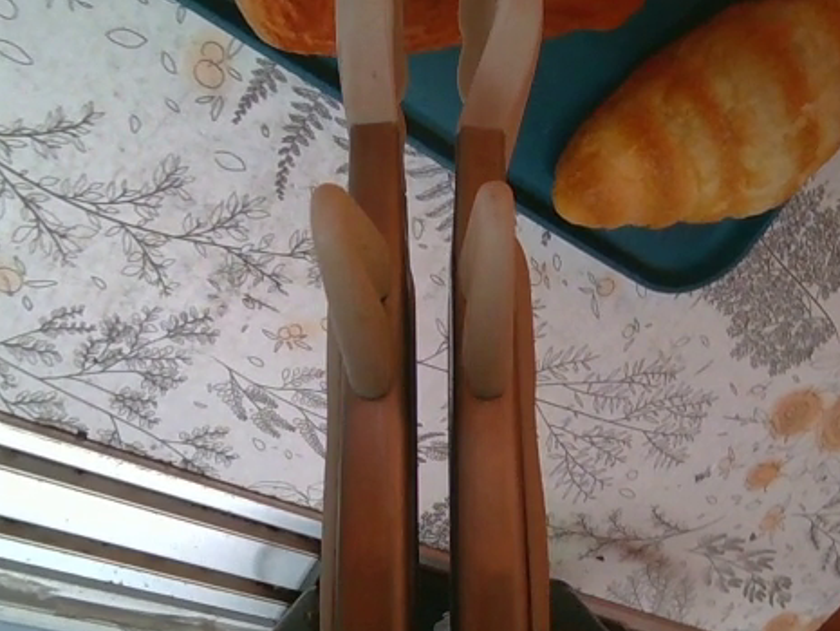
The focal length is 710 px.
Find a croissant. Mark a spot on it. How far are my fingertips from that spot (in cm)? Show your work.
Where the fingertips would meet: at (432, 618), depth ≈ 9.6 cm
Croissant: at (723, 122), depth ≈ 21.9 cm
Ahead = object depth - fingertip depth = 21.9 - 9.6 = 12.3 cm
Right of the fingertips ≈ 9.4 cm
Down from the fingertips ≈ -11.4 cm
Distance = sqrt(ahead^2 + right^2 + down^2) = sqrt(12.3^2 + 9.4^2 + (-11.4)^2) = 19.2 cm
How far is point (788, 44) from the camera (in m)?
0.214
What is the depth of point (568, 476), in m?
0.336
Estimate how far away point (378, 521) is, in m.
0.076
